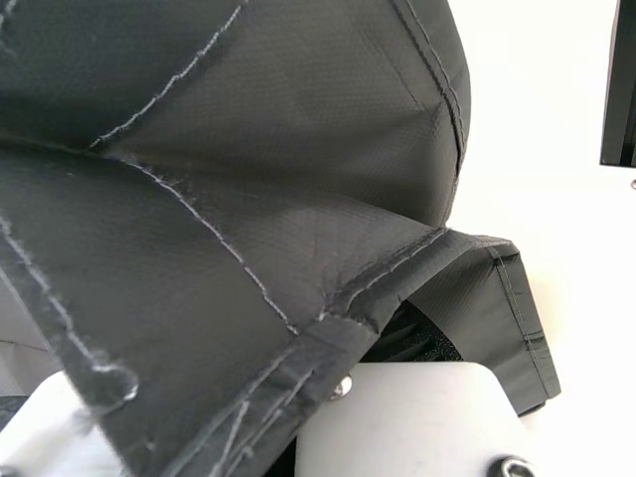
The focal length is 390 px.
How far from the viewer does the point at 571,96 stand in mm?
340

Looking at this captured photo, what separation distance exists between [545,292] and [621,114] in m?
0.165

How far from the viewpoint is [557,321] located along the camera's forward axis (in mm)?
337

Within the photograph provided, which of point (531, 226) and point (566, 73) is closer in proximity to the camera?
point (566, 73)

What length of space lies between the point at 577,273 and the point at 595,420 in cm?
12.2

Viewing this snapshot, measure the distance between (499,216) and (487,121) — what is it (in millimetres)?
102

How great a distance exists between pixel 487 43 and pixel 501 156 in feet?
0.488

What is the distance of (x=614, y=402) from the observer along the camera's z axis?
0.293m

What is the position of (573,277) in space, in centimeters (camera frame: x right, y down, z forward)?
(23.0, 3.6, 34.8)

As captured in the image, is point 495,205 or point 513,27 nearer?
point 513,27

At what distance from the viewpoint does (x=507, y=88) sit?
1.201 feet

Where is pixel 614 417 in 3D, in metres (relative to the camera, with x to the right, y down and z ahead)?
(0.221, 0.135, 0.289)

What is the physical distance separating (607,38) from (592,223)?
0.161 m

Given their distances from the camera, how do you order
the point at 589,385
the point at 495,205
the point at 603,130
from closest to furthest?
1. the point at 589,385
2. the point at 603,130
3. the point at 495,205

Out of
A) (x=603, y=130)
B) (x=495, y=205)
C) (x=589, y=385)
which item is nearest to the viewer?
(x=589, y=385)

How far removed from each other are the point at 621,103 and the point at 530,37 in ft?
0.314

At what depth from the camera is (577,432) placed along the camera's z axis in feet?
0.967

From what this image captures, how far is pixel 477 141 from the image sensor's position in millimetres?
449

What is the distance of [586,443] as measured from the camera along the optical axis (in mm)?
289

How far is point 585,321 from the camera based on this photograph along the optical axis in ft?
1.075

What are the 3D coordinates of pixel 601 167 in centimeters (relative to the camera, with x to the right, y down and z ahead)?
(28.3, -7.0, 38.6)

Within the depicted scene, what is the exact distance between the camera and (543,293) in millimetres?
355

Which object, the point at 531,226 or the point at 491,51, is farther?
the point at 531,226
